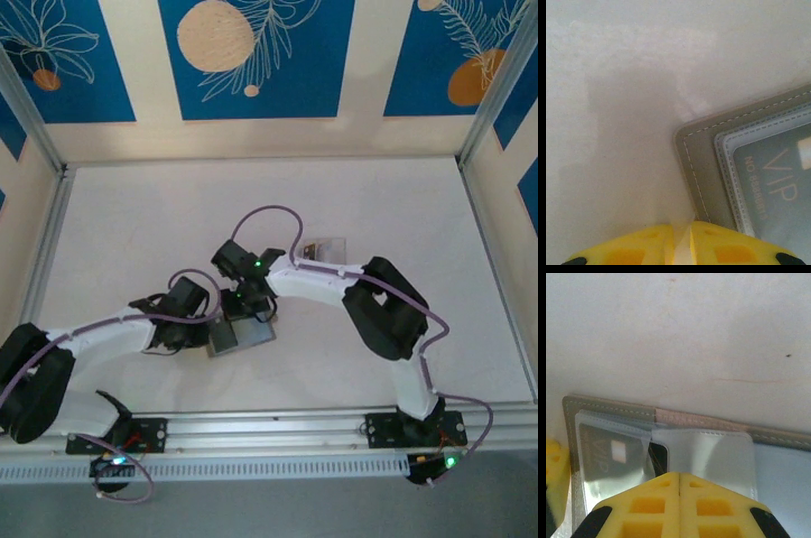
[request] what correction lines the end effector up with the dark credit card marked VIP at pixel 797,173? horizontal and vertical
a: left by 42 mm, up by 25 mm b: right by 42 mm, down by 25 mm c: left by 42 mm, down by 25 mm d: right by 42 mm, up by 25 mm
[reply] d
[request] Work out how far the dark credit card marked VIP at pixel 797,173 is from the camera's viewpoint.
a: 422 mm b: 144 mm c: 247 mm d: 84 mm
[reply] d
